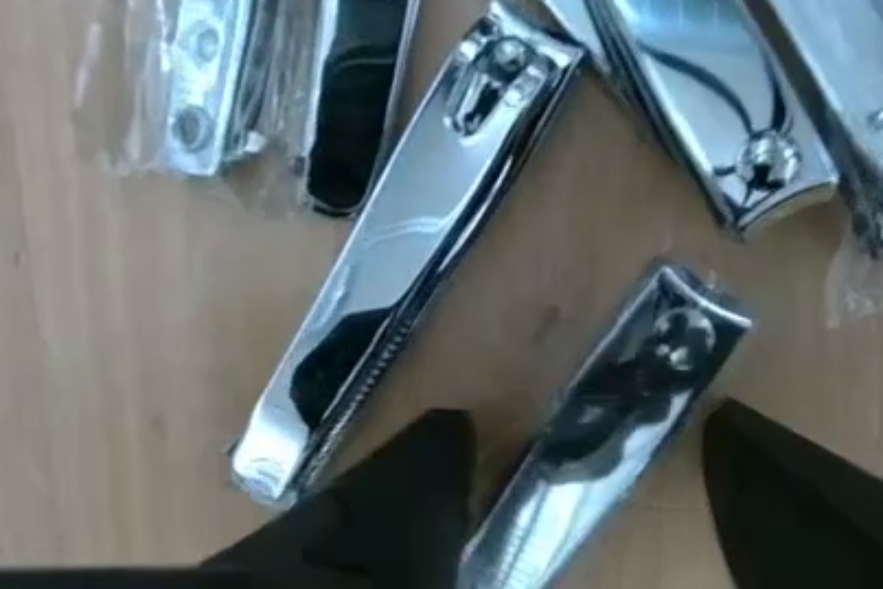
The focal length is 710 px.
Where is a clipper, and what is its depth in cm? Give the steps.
Location: (496, 97)
Opposite edges: (254, 498), (536, 29)
Span in the image = √((536 − 254)² + (498 − 29)²) = 547 px
Physical span ≈ 7.4 cm
Depth = focal length × physical span / span in the image = 710 × 7.4 / 547 = 9.6 cm
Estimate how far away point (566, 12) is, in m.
0.090
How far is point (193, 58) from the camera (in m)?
0.092
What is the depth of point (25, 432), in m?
0.103
